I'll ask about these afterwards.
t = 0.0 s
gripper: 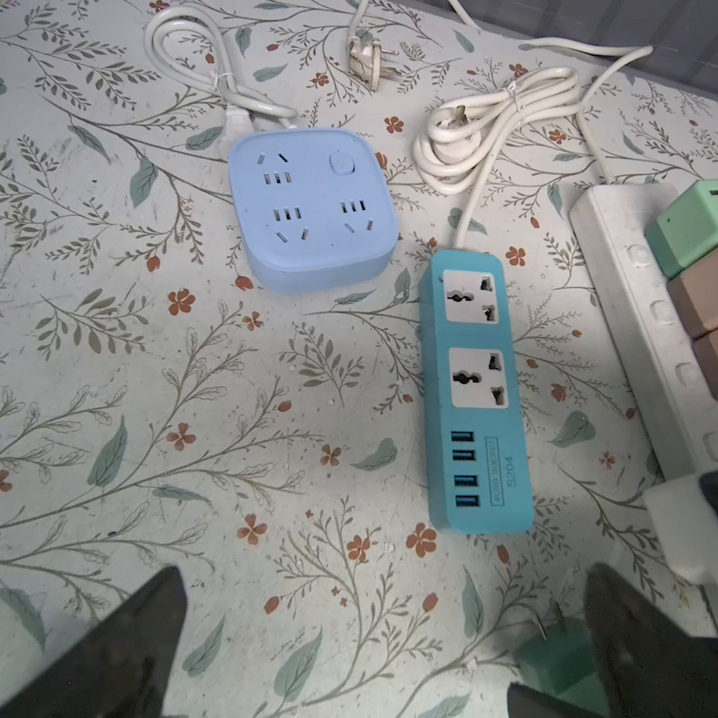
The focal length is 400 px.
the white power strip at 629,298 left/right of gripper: Right
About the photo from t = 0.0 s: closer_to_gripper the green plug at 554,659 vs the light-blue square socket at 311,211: The green plug
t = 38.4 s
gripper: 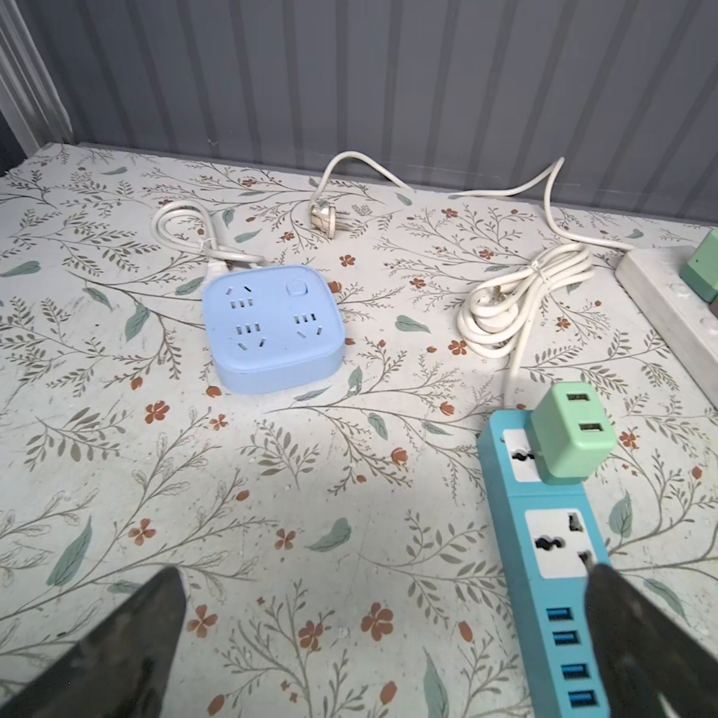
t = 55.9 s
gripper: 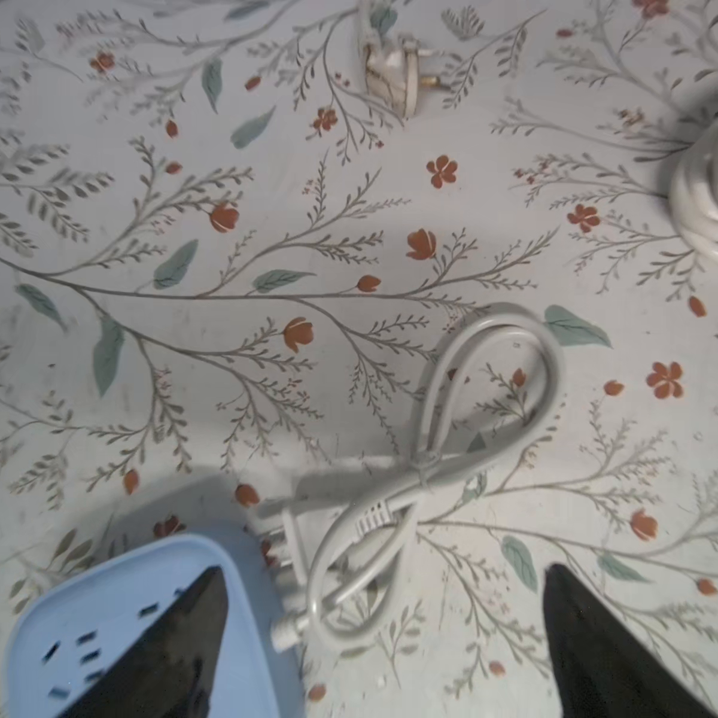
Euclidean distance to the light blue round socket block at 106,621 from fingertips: 5.5 inches
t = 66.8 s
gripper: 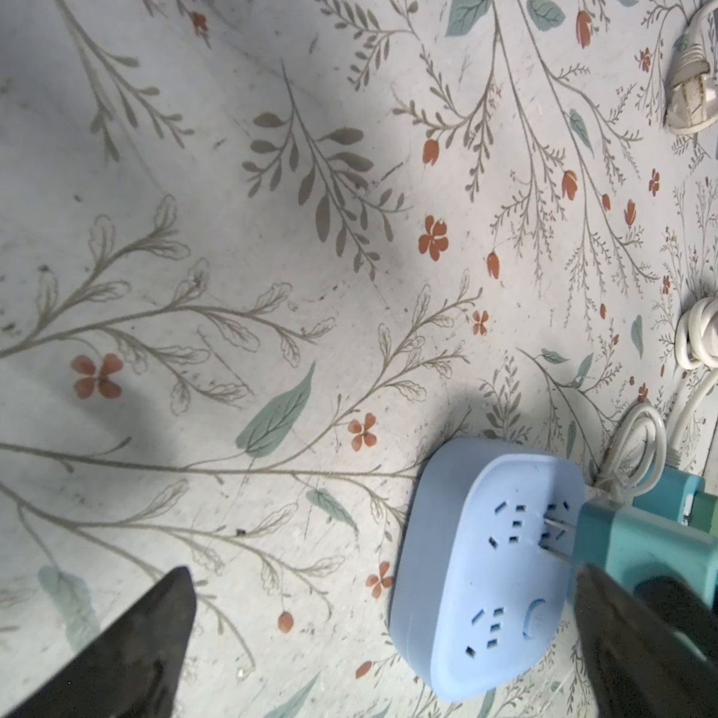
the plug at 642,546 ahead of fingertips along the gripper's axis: 1.6 inches
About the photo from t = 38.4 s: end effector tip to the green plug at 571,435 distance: 6.1 inches
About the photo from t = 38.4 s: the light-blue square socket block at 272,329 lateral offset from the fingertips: 3.1 inches to the left
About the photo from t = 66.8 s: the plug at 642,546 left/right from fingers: 3.8 inches to the right
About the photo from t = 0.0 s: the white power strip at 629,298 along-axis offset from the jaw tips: 7.8 inches
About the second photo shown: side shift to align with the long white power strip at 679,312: 10.2 inches to the right
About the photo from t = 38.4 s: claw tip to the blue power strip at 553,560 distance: 6.4 inches
